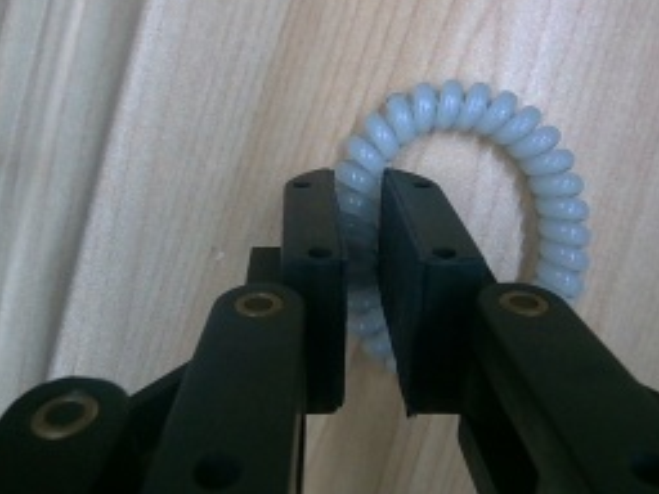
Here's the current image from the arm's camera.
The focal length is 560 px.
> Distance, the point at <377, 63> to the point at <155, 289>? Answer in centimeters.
About 6.3 cm.
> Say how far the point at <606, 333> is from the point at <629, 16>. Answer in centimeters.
~6.2 cm
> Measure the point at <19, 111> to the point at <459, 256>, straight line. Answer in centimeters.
I get 9.0 cm.
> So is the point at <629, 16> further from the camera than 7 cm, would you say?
yep
